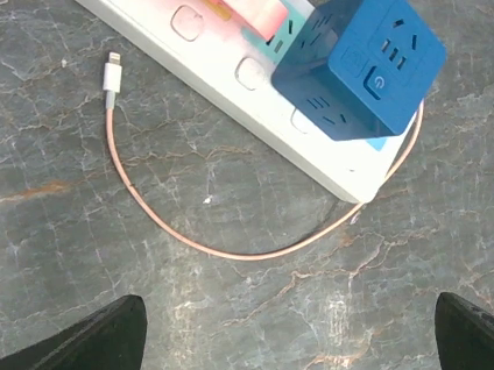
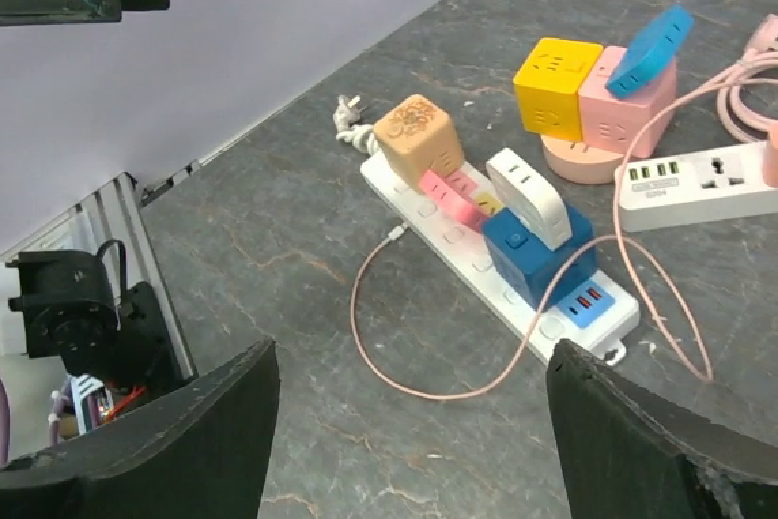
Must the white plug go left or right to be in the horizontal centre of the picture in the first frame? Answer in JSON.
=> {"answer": "right"}
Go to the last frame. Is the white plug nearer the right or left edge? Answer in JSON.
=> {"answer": "right"}
